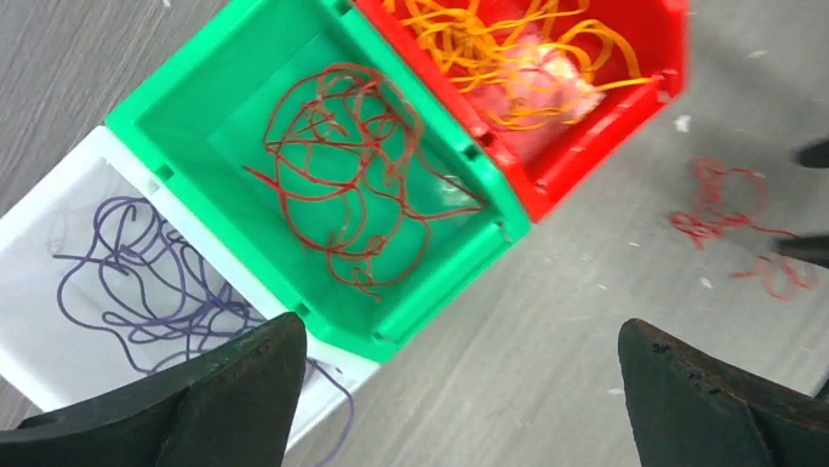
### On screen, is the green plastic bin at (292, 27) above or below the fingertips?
The green plastic bin at (292, 27) appears above the fingertips in the photo.

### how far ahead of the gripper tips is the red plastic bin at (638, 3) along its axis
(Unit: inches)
Estimated 7.4 in.

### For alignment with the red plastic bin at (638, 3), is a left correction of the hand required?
no

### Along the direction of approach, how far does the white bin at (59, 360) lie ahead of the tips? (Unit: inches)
That'd be 1.9 in.

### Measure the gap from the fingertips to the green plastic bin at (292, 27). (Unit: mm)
Looks like 209 mm.

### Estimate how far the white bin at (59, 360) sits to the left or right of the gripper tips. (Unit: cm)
20.7 cm left, roughly.

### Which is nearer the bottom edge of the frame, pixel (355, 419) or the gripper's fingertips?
Pixel (355, 419) is closer to the bottom edge than the gripper's fingertips.

